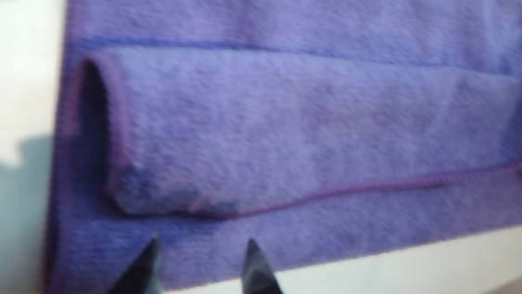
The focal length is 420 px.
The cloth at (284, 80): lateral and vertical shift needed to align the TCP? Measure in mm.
23 right, 6 up
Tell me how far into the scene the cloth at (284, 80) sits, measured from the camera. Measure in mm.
155
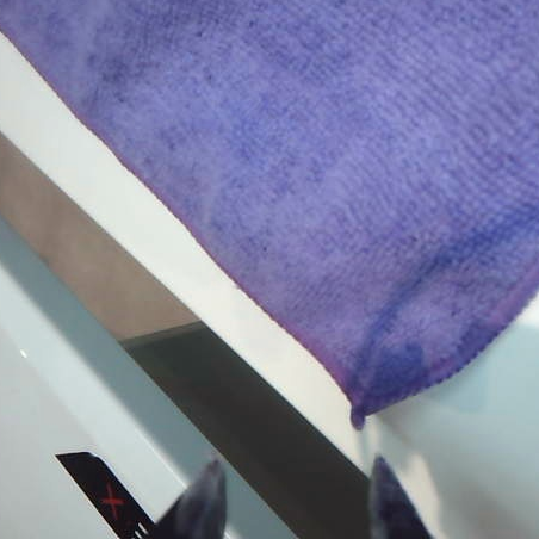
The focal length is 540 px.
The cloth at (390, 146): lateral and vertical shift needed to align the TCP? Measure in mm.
17 right, 38 up
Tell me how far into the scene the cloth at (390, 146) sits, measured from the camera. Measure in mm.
124
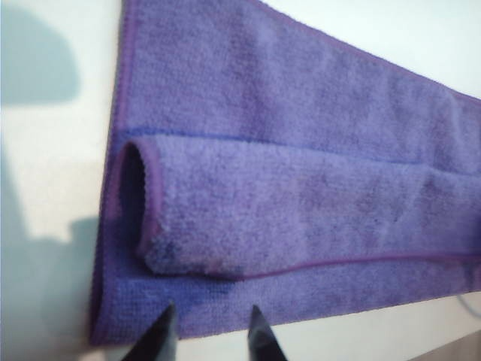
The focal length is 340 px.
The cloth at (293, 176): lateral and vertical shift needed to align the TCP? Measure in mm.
29 right, 7 up
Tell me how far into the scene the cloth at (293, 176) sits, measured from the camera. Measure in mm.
152
